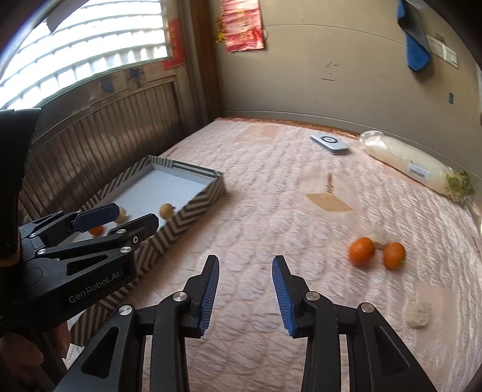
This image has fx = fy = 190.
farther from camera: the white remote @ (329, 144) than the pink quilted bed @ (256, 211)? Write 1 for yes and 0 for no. 1
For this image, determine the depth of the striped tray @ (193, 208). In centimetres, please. 24.0 cm
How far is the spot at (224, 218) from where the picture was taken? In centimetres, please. 25.6 cm
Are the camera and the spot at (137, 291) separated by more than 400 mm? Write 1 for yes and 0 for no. 0
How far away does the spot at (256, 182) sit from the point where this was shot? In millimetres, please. 313 mm
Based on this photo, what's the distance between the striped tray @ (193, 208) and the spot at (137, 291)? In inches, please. 5.2 in
